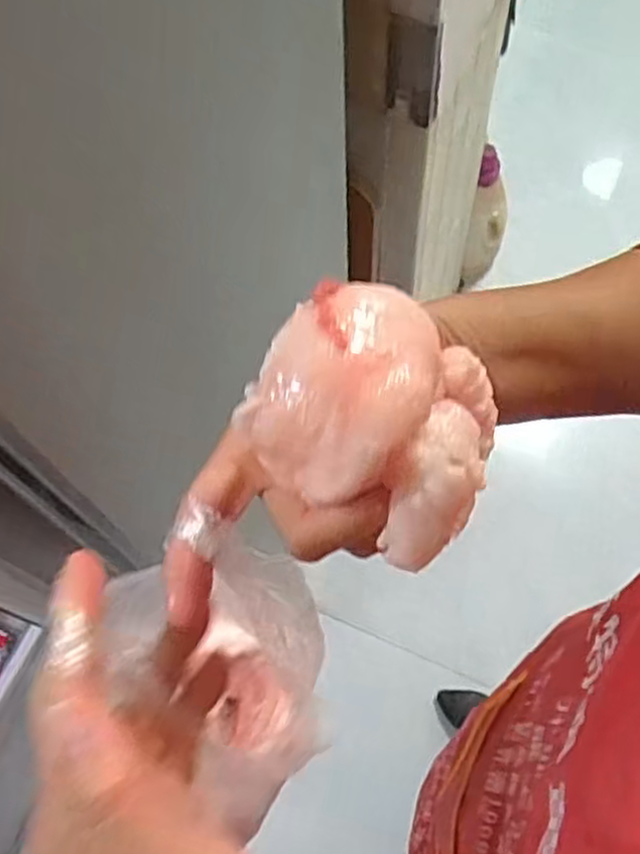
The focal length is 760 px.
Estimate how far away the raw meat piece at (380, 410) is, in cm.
25.1
